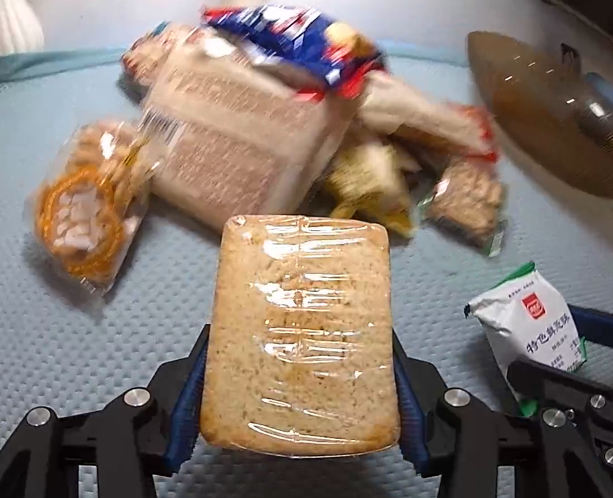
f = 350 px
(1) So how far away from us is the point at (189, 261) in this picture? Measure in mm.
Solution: 179 mm
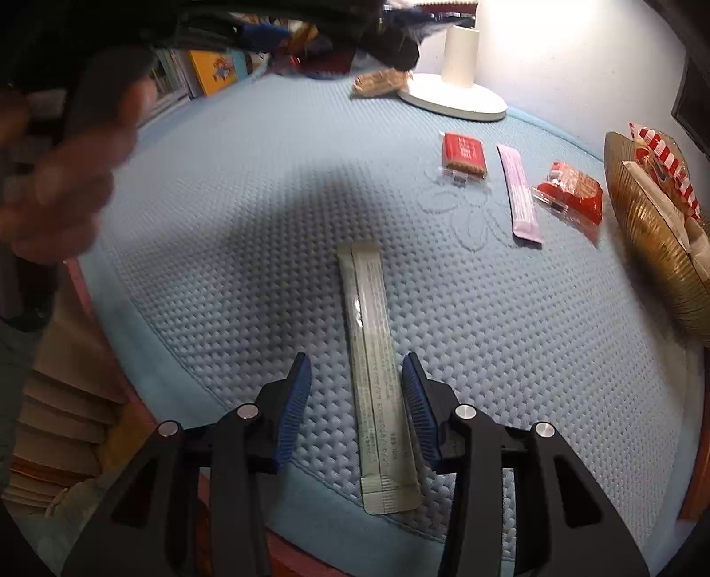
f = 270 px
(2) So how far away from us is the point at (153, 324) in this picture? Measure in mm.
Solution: 151 mm
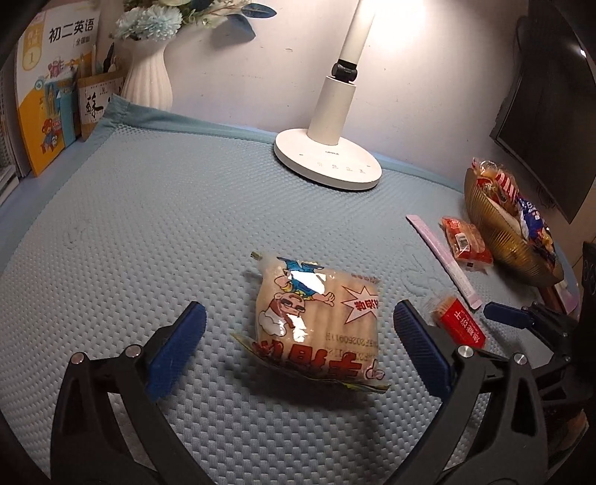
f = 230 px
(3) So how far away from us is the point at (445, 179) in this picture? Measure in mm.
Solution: 409 mm
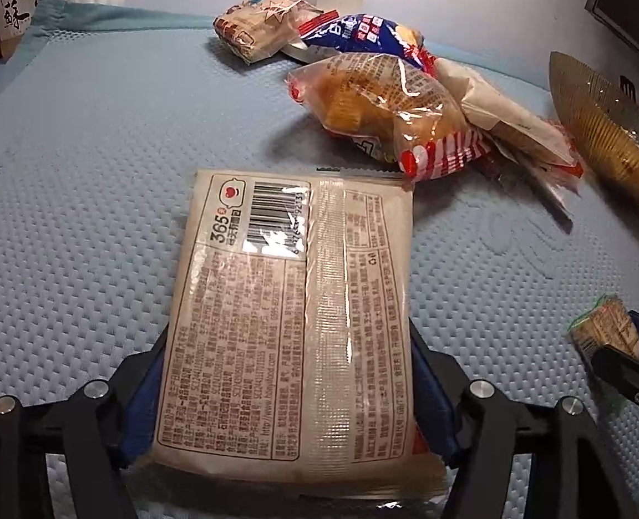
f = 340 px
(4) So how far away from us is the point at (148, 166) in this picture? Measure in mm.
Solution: 169 mm
